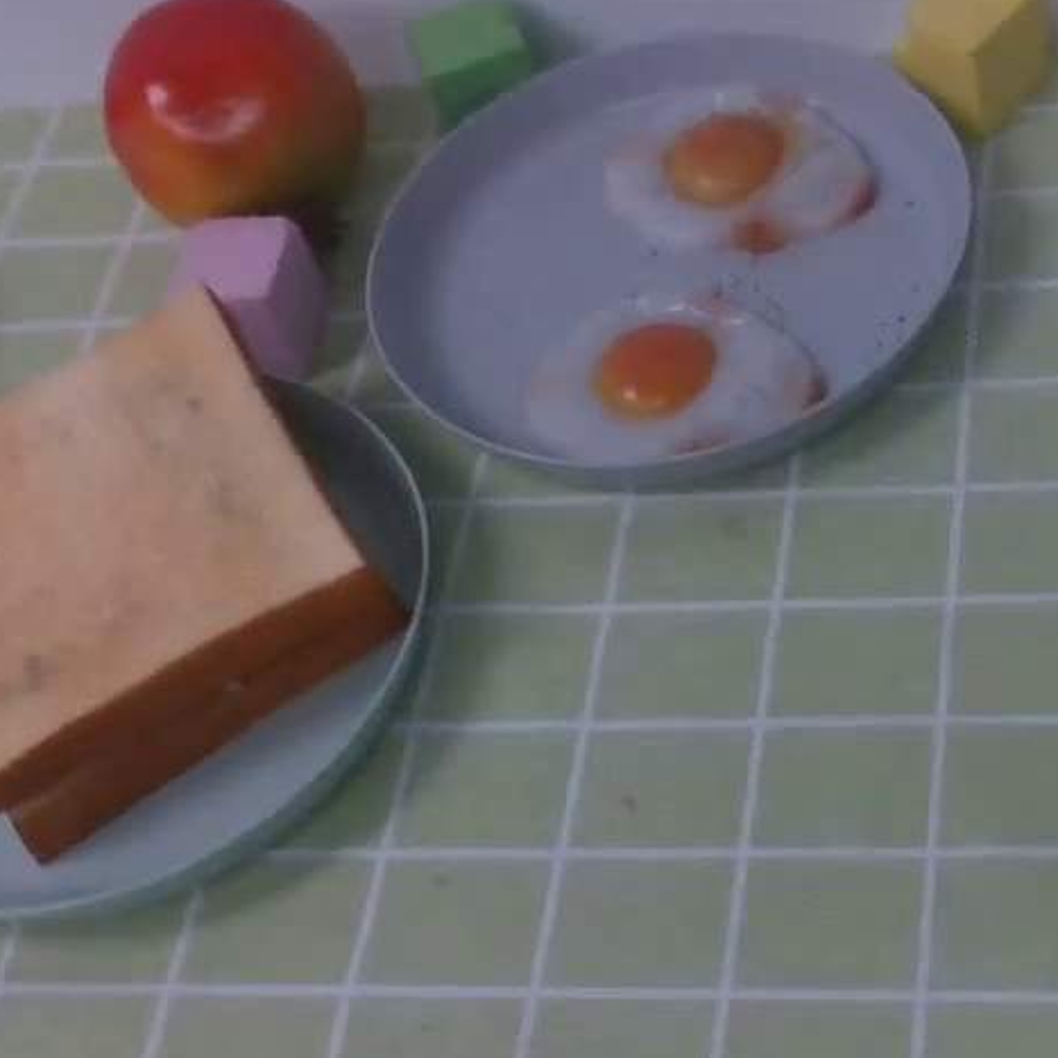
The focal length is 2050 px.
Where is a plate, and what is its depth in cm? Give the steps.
Position in the image: (506, 252)
Edges: (374, 341), (973, 181)
Size in the image = √((973 - 374)² + (341 - 181)²) = 620 px
Actual size ≈ 18.8 cm
Depth = focal length × actual size / size in the image = 2050 × 18.8 / 620 = 62.2 cm
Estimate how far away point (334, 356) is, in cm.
64.5
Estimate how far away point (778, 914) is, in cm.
50.3
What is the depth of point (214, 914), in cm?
53.4
